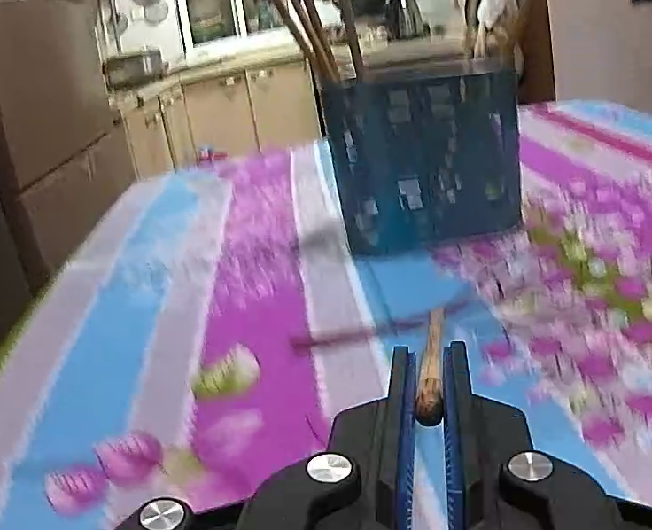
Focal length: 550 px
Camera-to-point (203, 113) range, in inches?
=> I'd say 122.2 in.
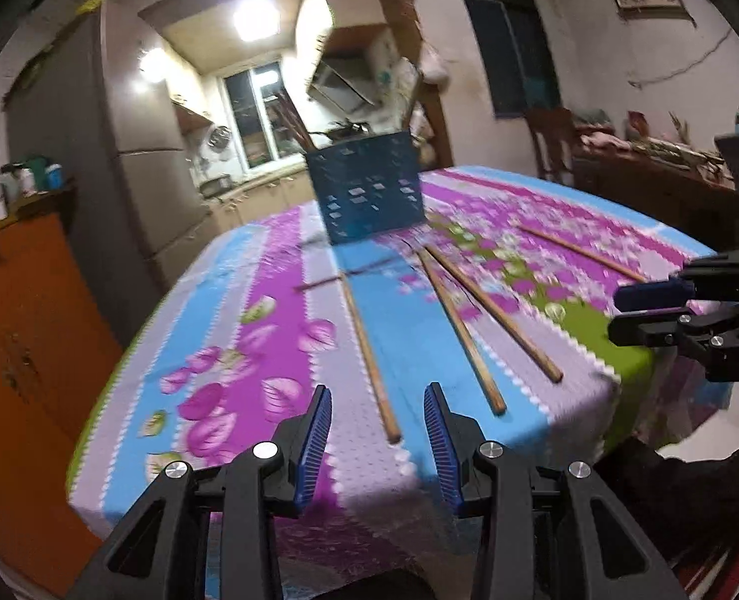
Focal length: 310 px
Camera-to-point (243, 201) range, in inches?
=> I'd say 103.5 in.
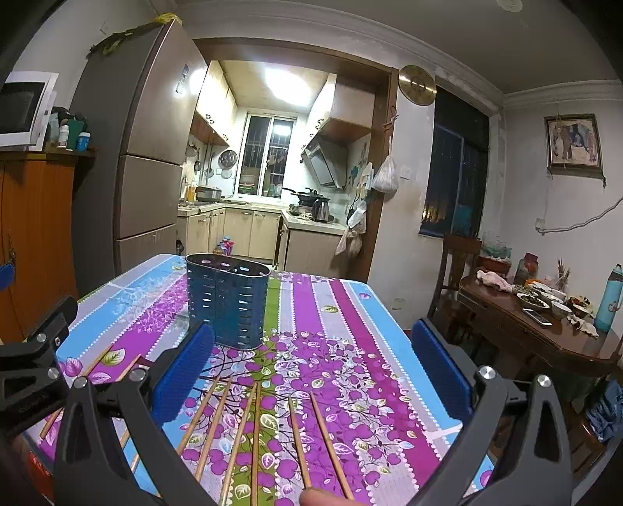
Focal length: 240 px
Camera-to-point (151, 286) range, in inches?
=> I'd say 20.5 in.
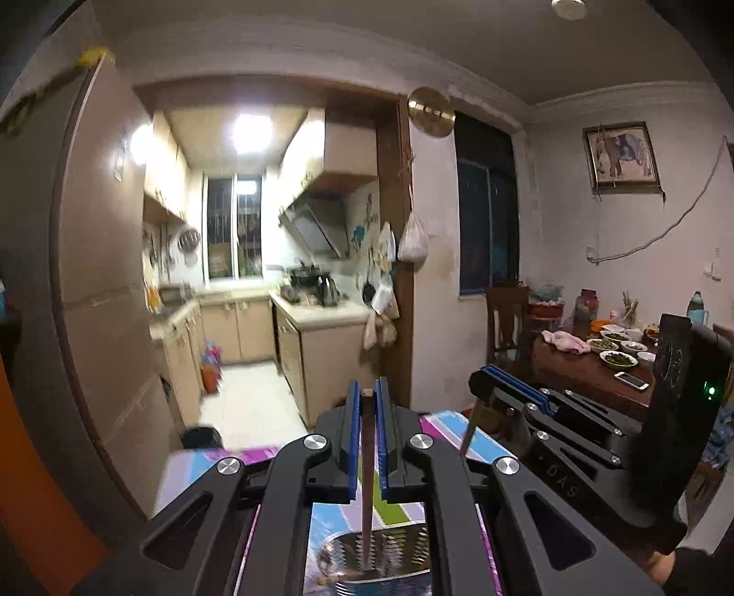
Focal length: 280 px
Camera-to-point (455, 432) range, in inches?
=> I'd say 25.9 in.
